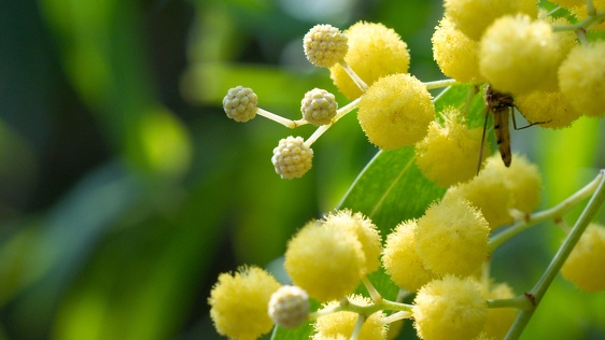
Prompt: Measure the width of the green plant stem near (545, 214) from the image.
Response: approx. 0.1 centimetres

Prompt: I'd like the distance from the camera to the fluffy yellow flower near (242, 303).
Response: approx. 14.7 centimetres

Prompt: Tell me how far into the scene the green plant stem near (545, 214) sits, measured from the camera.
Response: approx. 16.4 centimetres

